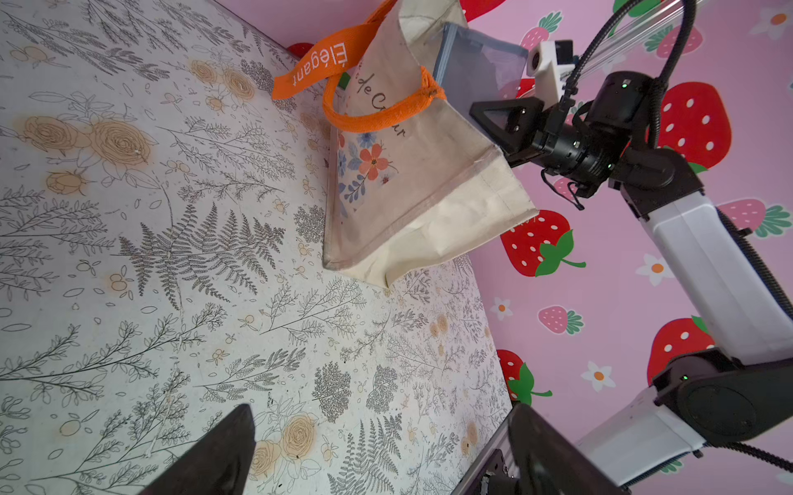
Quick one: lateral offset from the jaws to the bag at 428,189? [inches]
Around 1.8 in to the right.
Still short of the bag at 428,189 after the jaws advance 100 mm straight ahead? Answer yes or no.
yes
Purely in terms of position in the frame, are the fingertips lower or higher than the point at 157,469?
The fingertips are higher in the frame.
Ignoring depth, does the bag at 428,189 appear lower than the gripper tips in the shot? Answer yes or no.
No.
